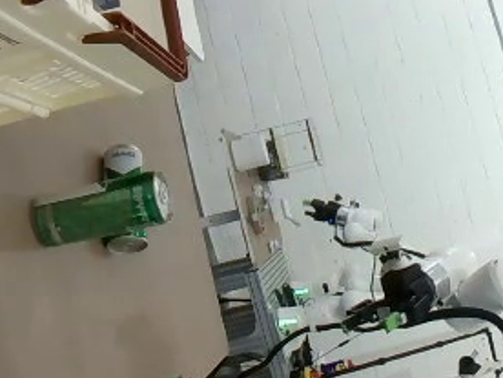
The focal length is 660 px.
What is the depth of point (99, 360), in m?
0.642
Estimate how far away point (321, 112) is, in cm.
433.2
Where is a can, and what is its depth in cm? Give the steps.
Pixel: (126, 203)
Opposite edges: (94, 185), (108, 236)
Size in pixels = sqrt((108 - 94)**2 + (236 - 185)**2) = 53 px
True size ~ 5.0 cm
Depth = focal length * true size / size in pixels = 660 * 5.0 / 53 = 62.3 cm
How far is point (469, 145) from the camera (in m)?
4.218
